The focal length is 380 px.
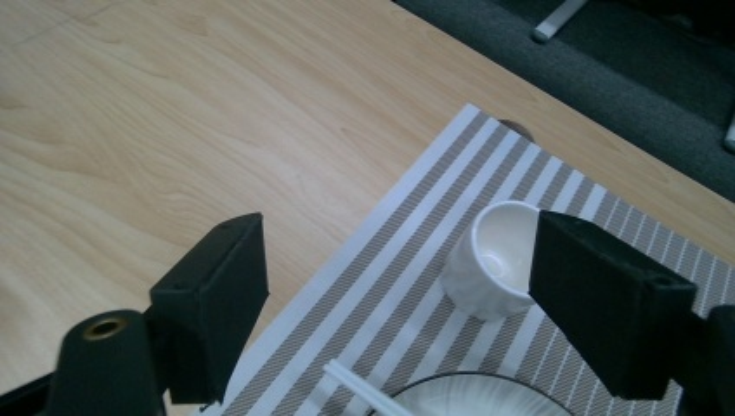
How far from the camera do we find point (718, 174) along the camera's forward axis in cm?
123.4

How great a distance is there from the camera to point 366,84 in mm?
365

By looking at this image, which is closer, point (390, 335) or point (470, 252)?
point (470, 252)

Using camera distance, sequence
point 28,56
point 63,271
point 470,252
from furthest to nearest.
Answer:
point 28,56
point 63,271
point 470,252

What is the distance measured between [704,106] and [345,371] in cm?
178.5

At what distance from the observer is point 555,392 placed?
0.830 feet

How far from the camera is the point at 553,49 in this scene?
1434mm

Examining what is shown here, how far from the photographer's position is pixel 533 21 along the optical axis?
150.2 centimetres

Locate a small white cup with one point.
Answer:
(493,260)

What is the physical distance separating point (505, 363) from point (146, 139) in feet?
1.06

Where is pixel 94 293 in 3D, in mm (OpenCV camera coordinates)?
(-179, 57, 246)

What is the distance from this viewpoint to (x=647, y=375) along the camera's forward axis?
67 mm

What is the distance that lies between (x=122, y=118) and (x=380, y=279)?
9.89 inches

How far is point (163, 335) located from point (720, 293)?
1.330 feet

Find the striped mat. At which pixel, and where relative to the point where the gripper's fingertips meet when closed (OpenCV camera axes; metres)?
(408, 260), offset (0.022, 0.034, 0.172)

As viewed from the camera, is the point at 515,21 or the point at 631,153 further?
the point at 515,21

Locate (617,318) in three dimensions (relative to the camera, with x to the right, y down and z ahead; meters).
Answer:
(0.046, 0.020, 0.069)

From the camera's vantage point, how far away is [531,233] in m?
0.26

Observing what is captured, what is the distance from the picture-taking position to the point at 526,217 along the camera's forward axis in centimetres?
25.2
